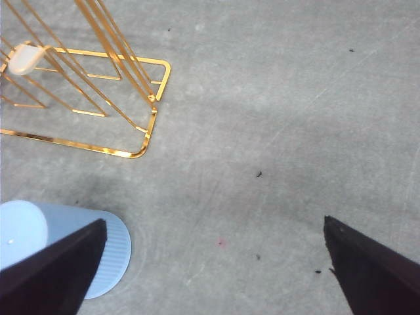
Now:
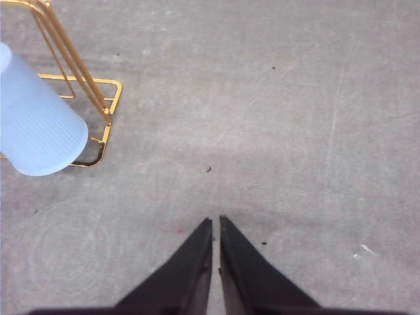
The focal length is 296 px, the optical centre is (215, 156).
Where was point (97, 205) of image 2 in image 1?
[136, 203]
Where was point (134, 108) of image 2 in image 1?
[182, 95]
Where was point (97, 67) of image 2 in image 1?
[146, 45]
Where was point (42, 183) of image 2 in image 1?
[85, 172]
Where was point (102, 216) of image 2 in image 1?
[141, 215]
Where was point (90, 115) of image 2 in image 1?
[136, 101]
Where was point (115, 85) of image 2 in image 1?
[164, 66]
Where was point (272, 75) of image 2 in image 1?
[348, 59]
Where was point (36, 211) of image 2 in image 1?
[77, 202]
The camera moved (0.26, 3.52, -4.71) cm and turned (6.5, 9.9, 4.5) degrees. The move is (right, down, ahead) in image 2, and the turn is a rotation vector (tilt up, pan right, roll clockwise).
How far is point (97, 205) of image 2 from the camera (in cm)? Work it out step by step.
Match in image 1: (136, 203)
Lens distortion: small
Corrected for the turn = (136, 203) rotated by (-6.5, -9.9, -4.5) degrees = (81, 251)
Disparity in y = 251 - 205 = 46 px
Pixels from centre = 251 - 156 = 95 px
Depth = (focal length * move down - pixels from centre * move ahead) / disparity = (296 * 3.52 - 95 * (-4.71)) / 46 = (1041.92 - (-447.45)) / 46 = 1489.37 / 46 = 32.4 cm
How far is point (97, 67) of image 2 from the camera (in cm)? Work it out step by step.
Match in image 1: (146, 45)
Lens distortion: small
Corrected for the turn = (146, 45) rotated by (-6.5, -9.9, -4.5) degrees = (85, 84)
Disparity in y = 84 - 67 = 17 px
Pixels from centre = 84 - 156 = -72 px
Depth = (focal length * move down - pixels from centre * move ahead) / disparity = (296 * 3.52 - (-72) * (-4.71)) / 17 = (1041.92 - 339.12) / 17 = 702.8 / 17 = 41.3 cm
